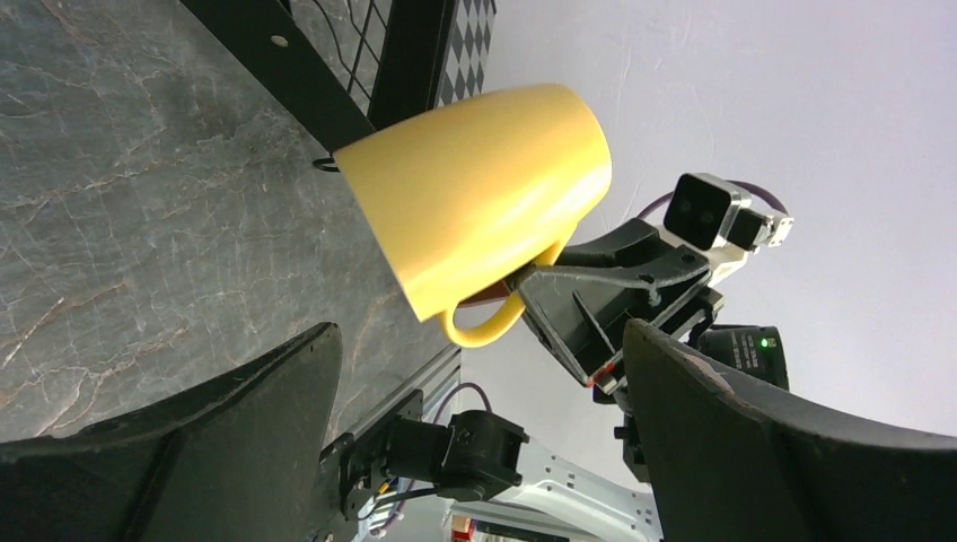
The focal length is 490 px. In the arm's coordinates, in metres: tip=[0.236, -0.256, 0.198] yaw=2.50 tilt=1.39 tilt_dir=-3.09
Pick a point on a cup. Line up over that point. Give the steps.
Cup: at (480, 198)
Where the gripper would land: (17, 300)
Gap right in the image ≈ 0.041 m
Gap up in the image ≈ 0.038 m
Image right, in the arm's axes = (cos(yaw), sin(yaw)) = (cos(2.50), sin(2.50)) = (-0.801, 0.598)
Image up, in the arm's axes = (-sin(yaw), cos(yaw)) = (-0.598, -0.801)
Move = gap right × image right + gap up × image up = 0.041 × (-0.801, 0.598) + 0.038 × (-0.598, -0.801) = (-0.056, -0.006) m
Target = tip + move = (0.236, -0.256) + (-0.056, -0.006) = (0.180, -0.262) m
Distance to move = √((-0.056)² + (-0.006)²) = 0.056 m
Lined up to begin with (within 0.02 m)? 0.056 ≥ 0.02, so no
